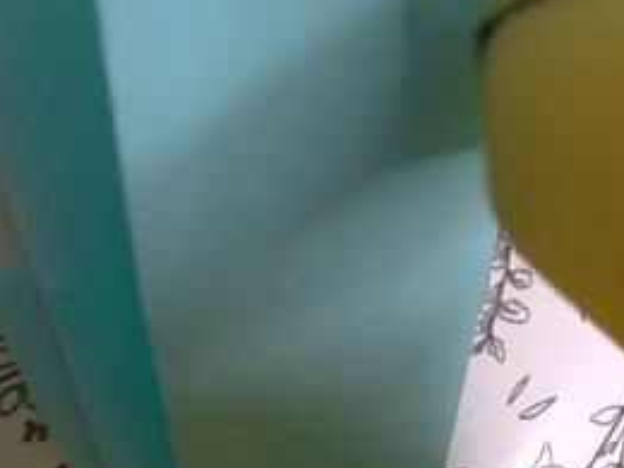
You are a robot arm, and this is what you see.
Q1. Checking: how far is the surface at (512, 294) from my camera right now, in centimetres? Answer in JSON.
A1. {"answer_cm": 9.9}

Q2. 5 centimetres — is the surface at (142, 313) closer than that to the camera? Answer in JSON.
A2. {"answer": false}

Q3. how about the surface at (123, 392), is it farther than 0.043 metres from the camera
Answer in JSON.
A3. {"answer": true}

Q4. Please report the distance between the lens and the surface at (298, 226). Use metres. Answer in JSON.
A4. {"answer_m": 0.069}

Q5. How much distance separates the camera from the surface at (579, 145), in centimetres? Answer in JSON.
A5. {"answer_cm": 4.9}

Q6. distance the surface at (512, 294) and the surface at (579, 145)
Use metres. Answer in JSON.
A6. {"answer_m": 0.051}

